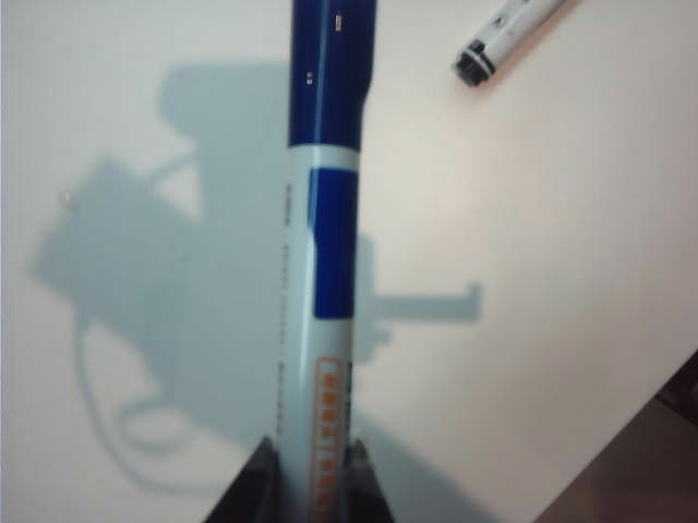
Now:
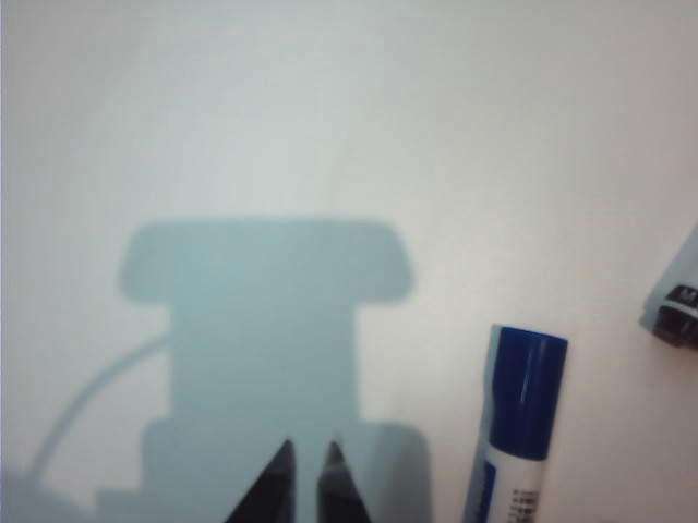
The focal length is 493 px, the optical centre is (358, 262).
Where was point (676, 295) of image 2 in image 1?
[471, 46]
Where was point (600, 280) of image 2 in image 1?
[437, 32]
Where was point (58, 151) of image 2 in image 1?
out of view
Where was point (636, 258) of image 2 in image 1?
[463, 21]
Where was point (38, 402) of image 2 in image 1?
[50, 48]
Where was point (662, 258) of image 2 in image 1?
[479, 24]
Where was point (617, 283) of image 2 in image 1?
[447, 36]
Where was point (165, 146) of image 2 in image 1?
out of view
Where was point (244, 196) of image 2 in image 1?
out of view
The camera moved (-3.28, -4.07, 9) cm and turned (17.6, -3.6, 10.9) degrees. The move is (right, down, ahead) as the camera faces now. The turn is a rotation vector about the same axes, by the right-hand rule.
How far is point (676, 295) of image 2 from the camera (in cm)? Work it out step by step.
Match in image 1: (471, 46)
Lens distortion: small
Without the rotation = (471, 46) rotated by (-17.6, 3.6, -10.9) degrees = (467, 189)
Disparity in x = 467 - 676 = -209 px
Pixels from centre = 467 - 358 = 109 px
Depth = (focal length · move right - pixels from centre · move ahead) / disparity = (493 · (-3.28) - 109 · 9) / (-209) = (-1617.04 - 981) / (-209) = -2598.04 / (-209) = 12.4 cm
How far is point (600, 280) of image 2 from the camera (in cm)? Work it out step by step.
Match in image 1: (437, 32)
Lens distortion: small
Without the rotation = (437, 32) rotated by (-17.6, 3.6, -10.9) degrees = (433, 184)
Disparity in x = 433 - 600 = -167 px
Pixels from centre = 433 - 358 = 75 px
Depth = (focal length · move right - pixels from centre · move ahead) / disparity = (493 · (-3.28) - 75 · 9) / (-167) = (-1617.04 - 675) / (-167) = -2292.04 / (-167) = 13.7 cm
